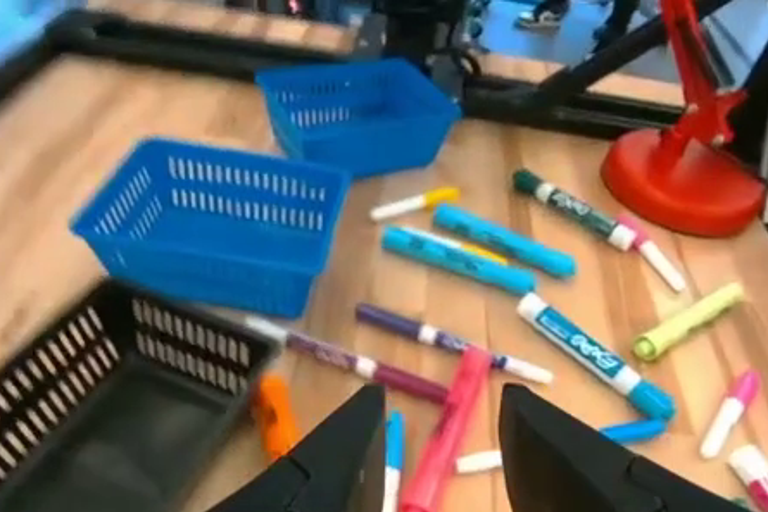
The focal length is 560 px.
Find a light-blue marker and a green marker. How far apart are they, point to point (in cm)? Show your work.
Light-blue marker: at (608, 368), depth ≈ 36.1 cm
Green marker: at (616, 233), depth ≈ 46.9 cm
Offset across the image ≈ 11.4 cm
Depth offset = 46.9 − 36.1 = 10.8 cm
Total distance = √(offset across the image² + depth offset²) = √(11.4² + 10.8²) = 15.7 cm
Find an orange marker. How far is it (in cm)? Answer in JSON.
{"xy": [275, 416], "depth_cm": 30.8}
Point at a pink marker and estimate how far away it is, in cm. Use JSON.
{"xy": [742, 393], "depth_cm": 36.4}
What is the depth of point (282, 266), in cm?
32.9
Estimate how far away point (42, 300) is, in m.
0.362
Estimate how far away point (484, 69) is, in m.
0.678
